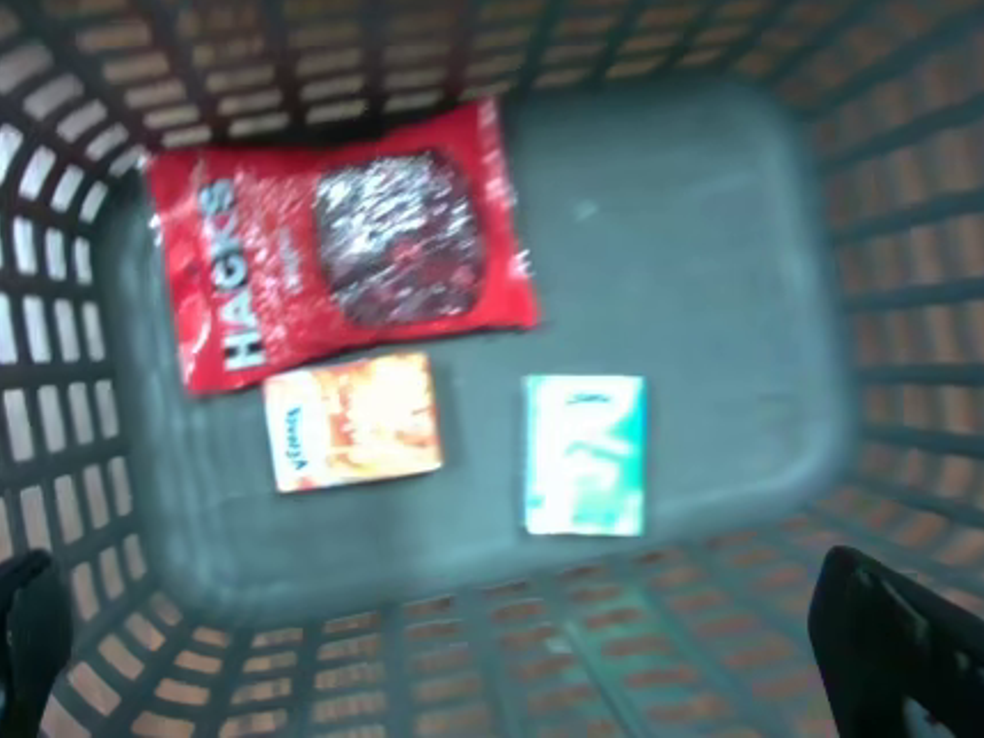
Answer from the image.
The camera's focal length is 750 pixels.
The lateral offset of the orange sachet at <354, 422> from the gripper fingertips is 4.0 cm to the left.
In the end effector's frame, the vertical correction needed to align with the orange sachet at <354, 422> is 11.7 cm down.
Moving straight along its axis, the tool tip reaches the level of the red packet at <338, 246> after 24.6 cm.
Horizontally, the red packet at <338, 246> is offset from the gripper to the left.
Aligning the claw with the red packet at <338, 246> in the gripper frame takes 4.7 cm to the left and 4.3 cm down.
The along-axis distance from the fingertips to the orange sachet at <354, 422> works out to 21.6 cm.
